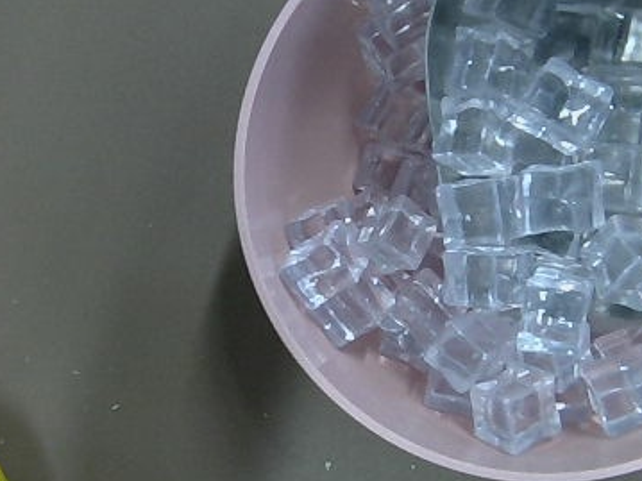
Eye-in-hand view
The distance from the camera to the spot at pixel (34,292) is 37.1 centimetres.
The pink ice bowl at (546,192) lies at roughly 28.0 centimetres from the camera.
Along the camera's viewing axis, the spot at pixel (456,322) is 29.0 centimetres out.
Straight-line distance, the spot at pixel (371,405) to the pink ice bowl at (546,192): 9.3 centimetres.
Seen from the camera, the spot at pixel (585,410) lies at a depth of 29.0 centimetres.
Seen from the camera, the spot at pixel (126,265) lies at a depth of 37.1 centimetres.
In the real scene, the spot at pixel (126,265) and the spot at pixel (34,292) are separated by 4.4 centimetres, point to point.
